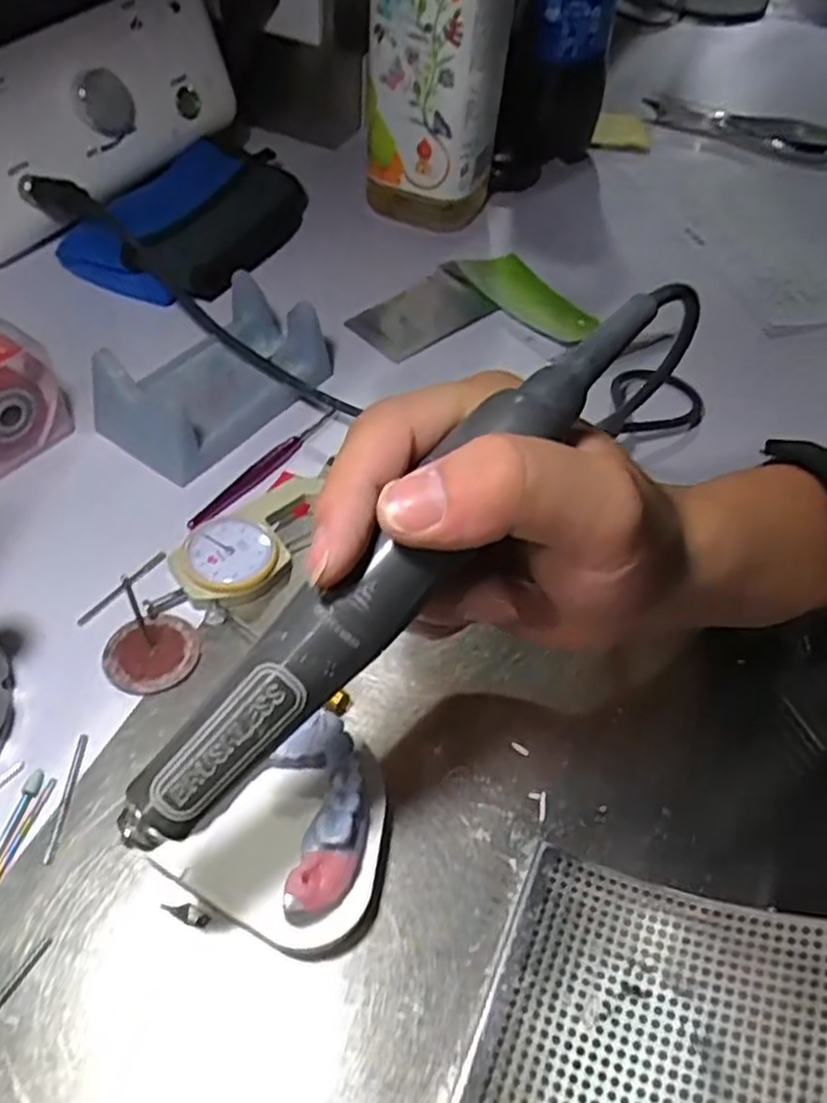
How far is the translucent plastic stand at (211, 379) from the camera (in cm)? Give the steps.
Edge pixels: (116, 444), (308, 302)
Real size across the line of sight ≈ 11.5 cm
Size in pixels = √((308 − 116)² + (444 − 302)²) = 239 px
Focal length ≈ 780 px
Distance = focal length × real size ÷ size in pixels = 780 × 11.5 ÷ 239 = 37.5 cm
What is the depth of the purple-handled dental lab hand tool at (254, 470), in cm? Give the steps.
Edge pixels: (187, 529), (332, 414)
Real size across the line of sight ≈ 8.5 cm
Size in pixels = √((332 − 187)² + (529 − 414)²) = 185 px
Distance = focal length × real size ÷ size in pixels = 780 × 8.5 ÷ 185 = 35.8 cm
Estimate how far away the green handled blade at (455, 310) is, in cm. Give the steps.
Edge pixels: (345, 326), (571, 302)
Real size across the line of sight ≈ 13.0 cm
Size in pixels = √((571 − 345)² + (326 − 302)²) = 227 px
Distance = focal length × real size ÷ size in pixels = 780 × 13.0 ÷ 227 = 44.7 cm
